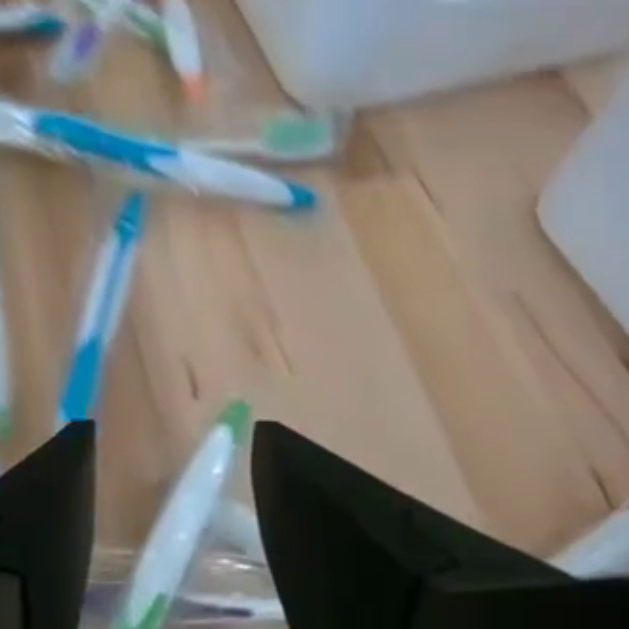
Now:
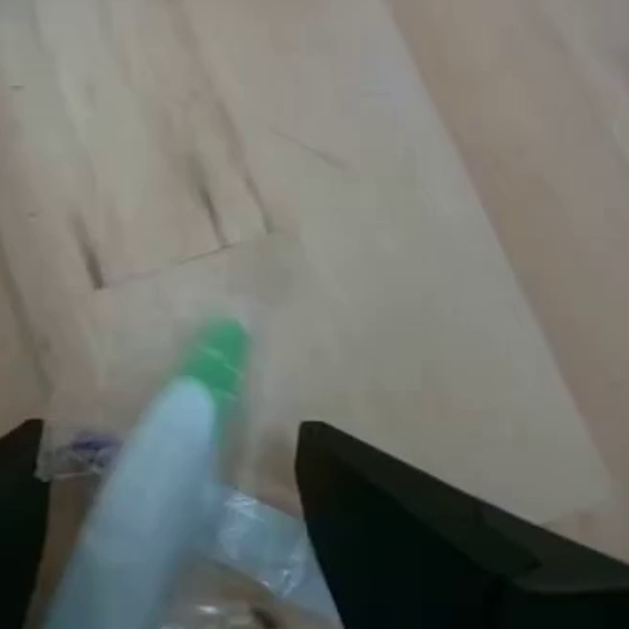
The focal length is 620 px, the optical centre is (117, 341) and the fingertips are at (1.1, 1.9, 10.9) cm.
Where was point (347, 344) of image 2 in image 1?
[330, 435]
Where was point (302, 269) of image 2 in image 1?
[308, 394]
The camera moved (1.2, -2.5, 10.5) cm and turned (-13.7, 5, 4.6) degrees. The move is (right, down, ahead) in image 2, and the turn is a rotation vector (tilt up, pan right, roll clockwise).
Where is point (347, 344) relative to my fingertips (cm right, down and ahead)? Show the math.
In image 1: (330, 435)
Lens distortion: small
With the camera's turn undone = (330, 435) rotated by (13.7, -5, -4.6) degrees = (271, 271)
Parallax in x = 271 − 347 = -76 px
Pixels from centre = 271 − 117 = 154 px
Depth = (focal length × move right − pixels from centre × move ahead) ÷ parallax = (620 × 1.2 − 154 × 10.5) ÷ (-76) = (744 − 1617) ÷ (-76) = -873 ÷ (-76) = 11.5 cm
Right of the camera = (x − centre x) × depth ÷ focal length = (347 − 117) × 11.5 ÷ 620 = 4.3 cm
Down from the camera = (y − centre y) × depth ÷ focal length = (344 − 341) × 11.5 ÷ 620 = 0.1 cm
Offset = (right, down, depth) − fingertips = (4.3, 0.1, 11.5) − (1.1, 1.9, 10.9) = (3.2, -1.8, 0.6) cm
Between the fingers? maybe
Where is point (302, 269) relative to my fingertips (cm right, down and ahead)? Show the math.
In image 1: (308, 394)
Lens distortion: small
With the camera's turn undone = (308, 394) rotated by (13.7, -5, -4.6) degrees = (249, 232)
Parallax in x = 249 − 302 = -53 px
Pixels from centre = 249 − 117 = 132 px
Depth = (focal length × move right − pixels from centre × move ahead) ÷ parallax = (620 × 1.2 − 132 × 10.5) ÷ (-53) = (744 − 1386) ÷ (-53) = -642 ÷ (-53) = 12.1 cm
Right of the camera = (x − centre x) × depth ÷ focal length = (302 − 117) × 12.1 ÷ 620 = 3.6 cm
Down from the camera = (y − centre y) × depth ÷ focal length = (269 − 341) × 12.1 ÷ 620 = -1.4 cm
Offset = (right, down, depth) − fingertips = (3.6, -1.4, 12.1) − (1.1, 1.9, 10.9) = (2.5, -3.3, 1.2) cm
Between the fingers? no
